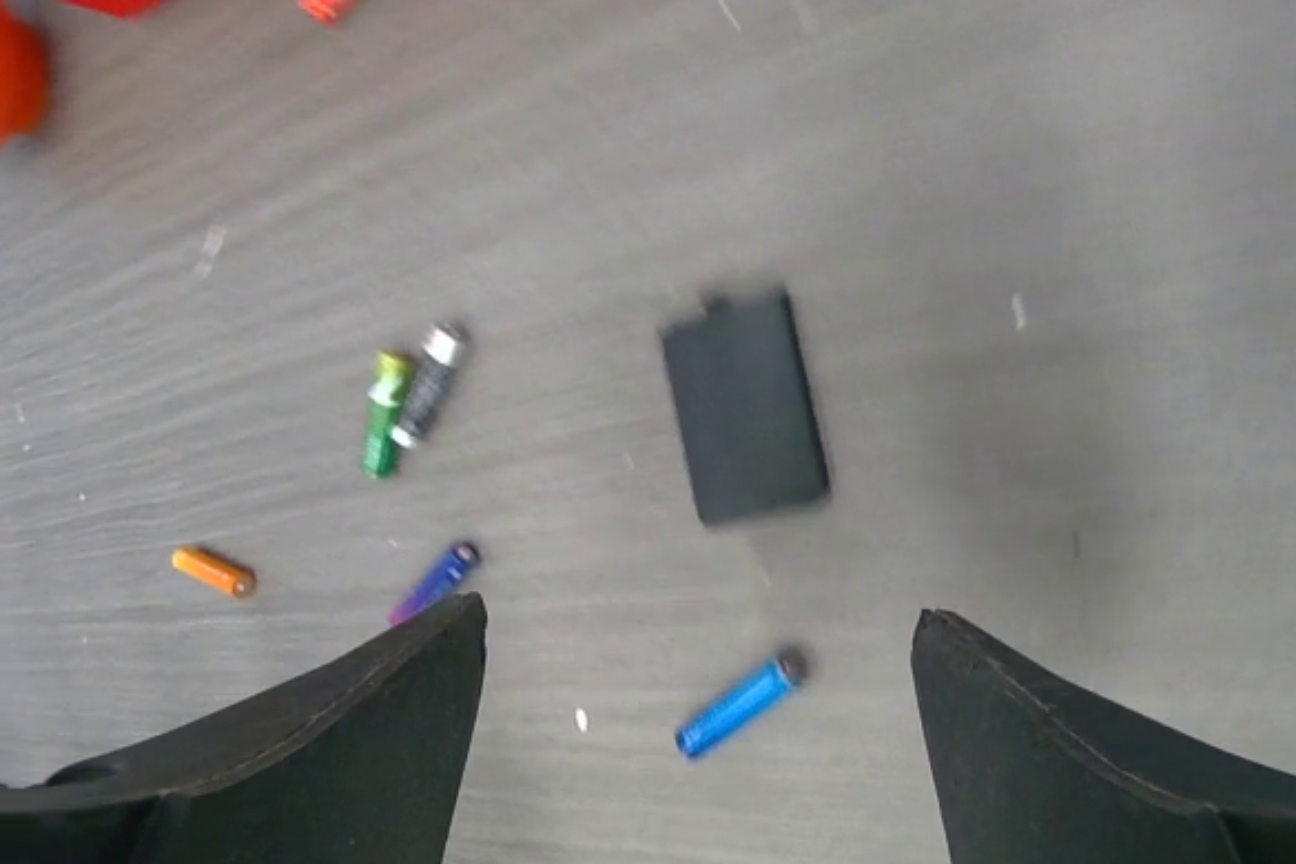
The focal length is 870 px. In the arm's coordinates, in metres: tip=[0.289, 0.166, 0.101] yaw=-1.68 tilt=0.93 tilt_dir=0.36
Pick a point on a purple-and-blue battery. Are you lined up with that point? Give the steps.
Purple-and-blue battery: pixel (455, 566)
Where the gripper would land, going straight down: (870, 571)
Gap right in the picture ~ -0.136 m
Gap up in the picture ~ -0.007 m
Picture right, in the arm's axes = (cos(yaw), sin(yaw)) = (cos(-1.68), sin(-1.68)) = (-0.109, -0.994)
Picture up, in the arm's axes = (-sin(yaw), cos(yaw)) = (0.994, -0.109)
Move = gap right * picture right + gap up * picture up = -0.136 * (-0.109, -0.994) + (-0.007) * (0.994, -0.109) = (0.008, 0.136) m
New position = tip + move = (0.289, 0.166) + (0.008, 0.136) = (0.297, 0.302) m
Distance to move = sqrt(0.008**2 + 0.136**2) = 0.136 m
Lined up (within 0.02 m)? 0.136 >= 0.02, so no
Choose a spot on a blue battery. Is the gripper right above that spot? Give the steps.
Blue battery: pixel (780, 676)
Where the gripper would land, going straight down: (870, 571)
Gap right in the picture ~ -0.022 m
Gap up in the picture ~ -0.029 m
Picture right, in the arm's axes = (cos(yaw), sin(yaw)) = (cos(-1.68), sin(-1.68)) = (-0.109, -0.994)
Picture up, in the arm's axes = (-sin(yaw), cos(yaw)) = (0.994, -0.109)
Move = gap right * picture right + gap up * picture up = -0.022 * (-0.109, -0.994) + (-0.029) * (0.994, -0.109) = (-0.026, 0.025) m
New position = tip + move = (0.289, 0.166) + (-0.026, 0.025) = (0.263, 0.191) m
Distance to move = sqrt((-0.026)**2 + 0.025**2) = 0.036 m
Lined up (within 0.02 m)? 0.036 >= 0.02, so no
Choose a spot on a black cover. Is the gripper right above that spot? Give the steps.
Black cover: pixel (736, 368)
Where the gripper would land, going straight down: (870, 571)
Gap right in the picture ~ -0.035 m
Gap up in the picture ~ 0.052 m
Picture right, in the arm's axes = (cos(yaw), sin(yaw)) = (cos(-1.68), sin(-1.68)) = (-0.109, -0.994)
Picture up, in the arm's axes = (-sin(yaw), cos(yaw)) = (0.994, -0.109)
Move = gap right * picture right + gap up * picture up = -0.035 * (-0.109, -0.994) + 0.052 * (0.994, -0.109) = (0.056, 0.029) m
New position = tip + move = (0.289, 0.166) + (0.056, 0.029) = (0.345, 0.195) m
Distance to move = sqrt(0.056**2 + 0.029**2) = 0.063 m
Lined up (within 0.02 m)? 0.063 >= 0.02, so no
